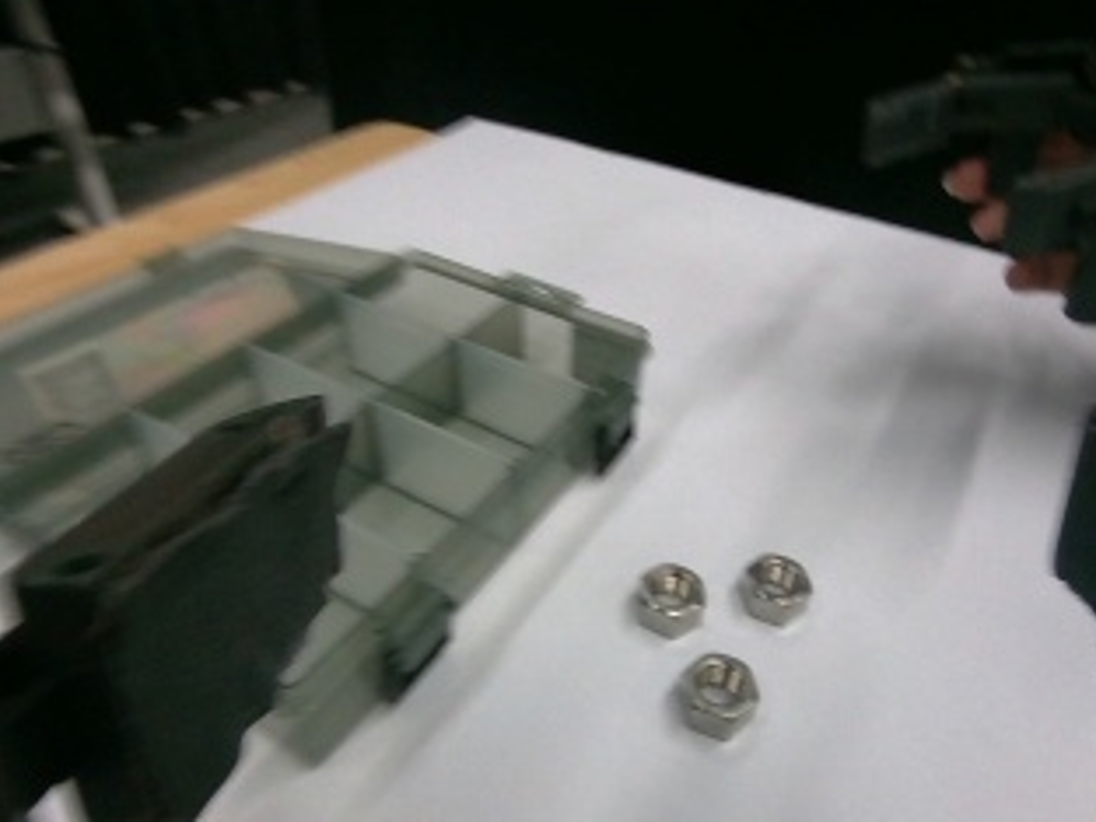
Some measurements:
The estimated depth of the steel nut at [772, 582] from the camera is 26.3cm.
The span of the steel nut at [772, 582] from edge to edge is 2.2cm.
